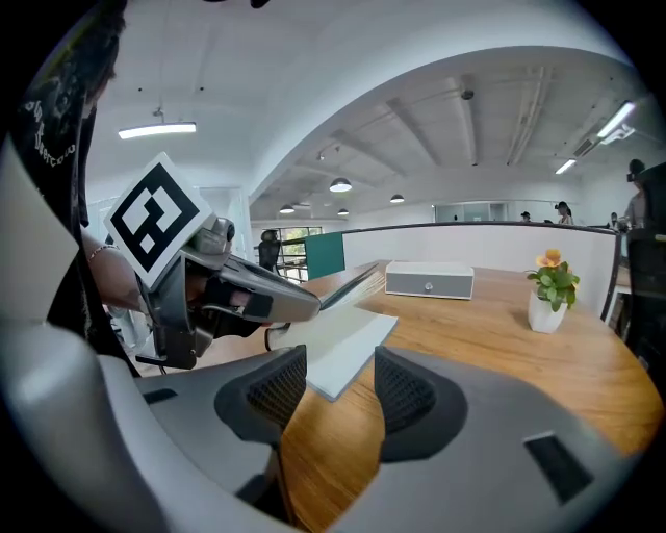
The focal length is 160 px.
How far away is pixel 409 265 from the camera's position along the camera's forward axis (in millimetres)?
475

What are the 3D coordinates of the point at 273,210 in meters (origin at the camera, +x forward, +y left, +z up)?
(4.894, 2.122, 1.972)

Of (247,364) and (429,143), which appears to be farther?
(429,143)

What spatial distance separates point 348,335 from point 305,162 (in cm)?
473.0

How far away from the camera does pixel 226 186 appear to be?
108.35 inches

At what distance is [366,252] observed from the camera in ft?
3.92

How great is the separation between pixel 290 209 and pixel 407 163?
419.1 cm

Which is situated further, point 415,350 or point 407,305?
point 407,305

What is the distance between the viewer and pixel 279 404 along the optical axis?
6.7 cm

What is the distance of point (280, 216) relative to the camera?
5039 millimetres

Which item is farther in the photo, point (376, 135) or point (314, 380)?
point (376, 135)

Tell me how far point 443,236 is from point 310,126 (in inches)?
70.63

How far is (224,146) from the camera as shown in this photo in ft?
8.11

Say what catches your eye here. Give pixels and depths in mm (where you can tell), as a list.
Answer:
- cover [352, 285]
- pages [350, 338]: 265 mm

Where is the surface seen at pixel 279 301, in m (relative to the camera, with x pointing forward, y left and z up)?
(0.127, 0.048, -0.027)

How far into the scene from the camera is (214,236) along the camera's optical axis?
0.358 feet

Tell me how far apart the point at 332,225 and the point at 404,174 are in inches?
128.58

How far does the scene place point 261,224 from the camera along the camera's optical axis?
15.858 ft
